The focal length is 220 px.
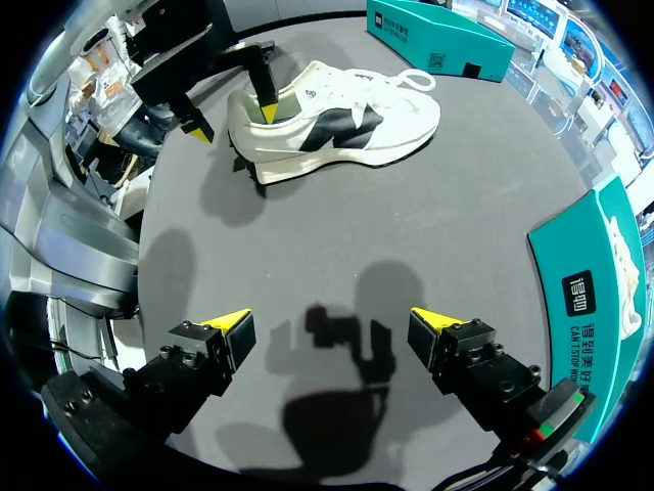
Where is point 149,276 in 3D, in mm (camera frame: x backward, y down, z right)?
(-251, 66, -290)

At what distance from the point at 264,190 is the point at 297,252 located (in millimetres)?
101

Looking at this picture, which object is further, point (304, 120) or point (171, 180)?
point (171, 180)

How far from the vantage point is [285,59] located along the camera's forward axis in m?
0.427

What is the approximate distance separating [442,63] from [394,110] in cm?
30.0

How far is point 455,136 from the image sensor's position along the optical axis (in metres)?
0.287

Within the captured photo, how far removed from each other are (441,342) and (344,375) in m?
0.160

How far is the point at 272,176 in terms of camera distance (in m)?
0.270

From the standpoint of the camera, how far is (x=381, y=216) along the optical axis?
0.251m

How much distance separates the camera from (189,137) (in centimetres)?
34.9

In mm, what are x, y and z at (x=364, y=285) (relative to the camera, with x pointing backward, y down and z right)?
(-226, 54, 35)

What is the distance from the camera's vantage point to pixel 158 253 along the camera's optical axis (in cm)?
26.3

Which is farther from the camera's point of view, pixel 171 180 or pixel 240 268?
pixel 171 180

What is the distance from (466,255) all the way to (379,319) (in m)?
0.130

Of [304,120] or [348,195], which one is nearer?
[304,120]

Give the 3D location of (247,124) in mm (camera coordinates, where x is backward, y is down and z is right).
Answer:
(-201, -120, -91)

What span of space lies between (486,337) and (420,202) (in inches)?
8.36

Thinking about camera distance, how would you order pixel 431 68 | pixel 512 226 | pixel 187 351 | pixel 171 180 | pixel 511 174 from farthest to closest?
pixel 431 68, pixel 171 180, pixel 511 174, pixel 512 226, pixel 187 351

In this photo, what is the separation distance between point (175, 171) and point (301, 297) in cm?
33.6

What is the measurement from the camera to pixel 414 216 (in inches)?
9.74

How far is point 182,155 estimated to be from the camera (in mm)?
331

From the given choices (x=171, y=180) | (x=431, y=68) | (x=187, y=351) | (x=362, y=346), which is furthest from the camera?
(x=431, y=68)

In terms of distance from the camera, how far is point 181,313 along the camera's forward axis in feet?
0.752
